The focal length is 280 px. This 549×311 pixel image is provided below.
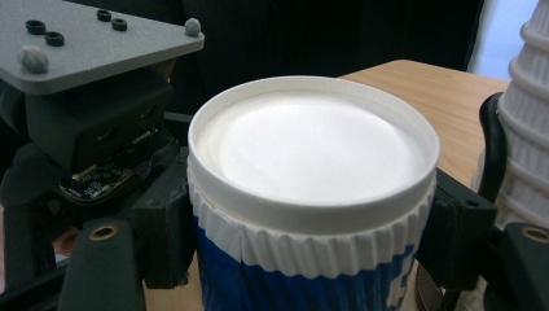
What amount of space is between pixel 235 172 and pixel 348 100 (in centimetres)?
4.8

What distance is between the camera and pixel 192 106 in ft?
3.872

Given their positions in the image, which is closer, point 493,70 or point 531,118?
point 531,118

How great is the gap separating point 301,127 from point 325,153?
0.012 m

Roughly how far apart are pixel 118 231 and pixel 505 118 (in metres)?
0.139

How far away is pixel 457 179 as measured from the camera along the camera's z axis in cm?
27.6

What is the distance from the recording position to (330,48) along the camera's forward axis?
1367 millimetres

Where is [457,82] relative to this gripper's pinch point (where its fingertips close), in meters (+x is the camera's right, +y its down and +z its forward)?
(0.303, -0.130, 0.361)

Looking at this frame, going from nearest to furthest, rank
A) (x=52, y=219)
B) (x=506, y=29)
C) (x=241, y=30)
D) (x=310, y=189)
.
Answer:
(x=310, y=189) < (x=52, y=219) < (x=241, y=30) < (x=506, y=29)

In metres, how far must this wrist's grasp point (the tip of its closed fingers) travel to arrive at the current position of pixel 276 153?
0.045

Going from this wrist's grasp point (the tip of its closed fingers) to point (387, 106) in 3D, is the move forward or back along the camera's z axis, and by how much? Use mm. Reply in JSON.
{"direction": "back", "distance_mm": 29}

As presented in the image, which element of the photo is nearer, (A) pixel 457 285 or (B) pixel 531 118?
(A) pixel 457 285

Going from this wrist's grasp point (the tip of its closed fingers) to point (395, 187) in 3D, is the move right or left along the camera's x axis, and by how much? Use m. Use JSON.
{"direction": "right", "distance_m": 0.017}

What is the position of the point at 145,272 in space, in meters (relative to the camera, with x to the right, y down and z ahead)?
(-0.032, 0.030, 0.070)

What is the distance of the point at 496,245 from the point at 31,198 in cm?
12.9

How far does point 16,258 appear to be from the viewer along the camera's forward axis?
72 mm

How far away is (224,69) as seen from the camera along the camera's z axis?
117.7 centimetres

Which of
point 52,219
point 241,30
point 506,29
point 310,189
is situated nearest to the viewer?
point 310,189

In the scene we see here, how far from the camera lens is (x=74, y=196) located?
86mm

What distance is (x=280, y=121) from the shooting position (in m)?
0.080

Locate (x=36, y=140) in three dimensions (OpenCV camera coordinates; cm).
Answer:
(-8.7, -0.5, 10.3)

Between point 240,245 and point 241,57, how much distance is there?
1.218m

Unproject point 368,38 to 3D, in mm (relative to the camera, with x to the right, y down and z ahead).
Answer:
(486, -602, 1445)

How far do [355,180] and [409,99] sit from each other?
17.18 inches

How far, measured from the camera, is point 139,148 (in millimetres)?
112

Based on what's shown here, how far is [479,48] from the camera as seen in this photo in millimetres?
1546

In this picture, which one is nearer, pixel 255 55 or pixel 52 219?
pixel 52 219
